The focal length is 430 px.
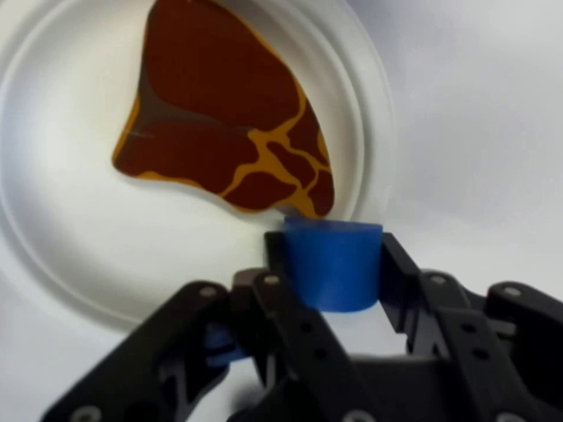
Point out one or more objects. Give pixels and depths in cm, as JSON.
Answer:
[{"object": "brown toy steak", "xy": [222, 112], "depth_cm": 16.2}, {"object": "white plate", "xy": [64, 252], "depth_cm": 17.3}, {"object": "blue block", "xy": [333, 266], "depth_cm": 14.7}]

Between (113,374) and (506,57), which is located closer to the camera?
(113,374)

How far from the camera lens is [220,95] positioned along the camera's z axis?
160 millimetres

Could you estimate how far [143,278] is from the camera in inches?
6.97

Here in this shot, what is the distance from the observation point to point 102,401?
0.260ft

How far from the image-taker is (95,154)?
0.17 m

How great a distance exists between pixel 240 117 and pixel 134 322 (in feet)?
0.32

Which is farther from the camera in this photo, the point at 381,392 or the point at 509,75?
the point at 509,75

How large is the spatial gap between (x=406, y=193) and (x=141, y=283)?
0.11 metres

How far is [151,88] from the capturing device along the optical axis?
160 mm

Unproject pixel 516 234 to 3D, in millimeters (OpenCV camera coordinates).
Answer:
(90, 9, 173)

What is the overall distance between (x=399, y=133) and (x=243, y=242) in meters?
0.07

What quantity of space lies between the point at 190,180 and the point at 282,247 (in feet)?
0.15

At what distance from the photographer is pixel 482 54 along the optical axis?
0.16 metres

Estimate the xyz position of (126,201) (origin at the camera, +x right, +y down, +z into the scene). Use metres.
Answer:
(-0.063, -0.004, 0.170)

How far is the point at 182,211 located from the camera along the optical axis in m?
0.17

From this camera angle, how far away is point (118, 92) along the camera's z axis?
0.16 metres

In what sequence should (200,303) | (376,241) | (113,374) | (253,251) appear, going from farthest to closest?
(253,251) → (376,241) → (200,303) → (113,374)
